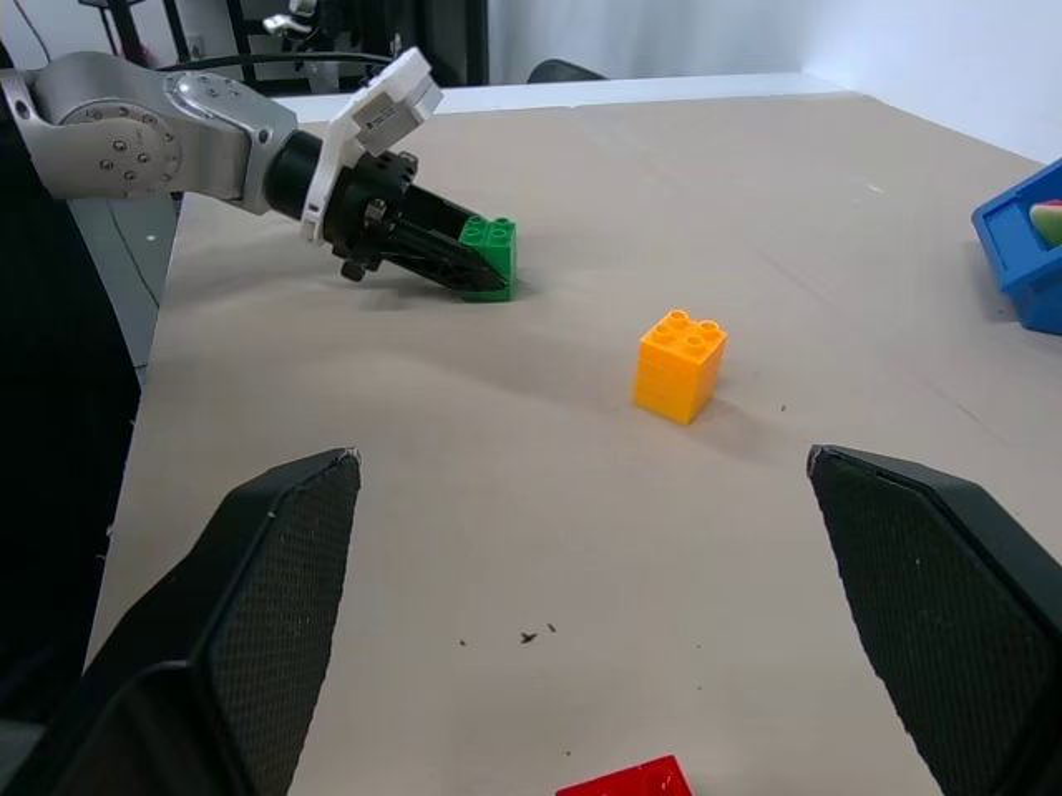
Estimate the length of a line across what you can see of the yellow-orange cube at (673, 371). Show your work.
Real span ≈ 4.9 cm
Edges: (658, 414), (694, 318)
Apparent span = √((694 − 658)² + (414 − 318)²) = 103 px
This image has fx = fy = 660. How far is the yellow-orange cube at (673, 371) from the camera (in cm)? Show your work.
Distance = focal length × real span / apparent span = 660 × 4.9 / 103 = 31.4 cm
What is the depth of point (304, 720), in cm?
7.6
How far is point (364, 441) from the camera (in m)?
0.30
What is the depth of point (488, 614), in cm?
23.3
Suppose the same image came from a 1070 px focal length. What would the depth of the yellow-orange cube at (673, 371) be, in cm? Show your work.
Distance = focal length × real span / apparent span = 1070 × 4.9 / 103 = 50.9 cm
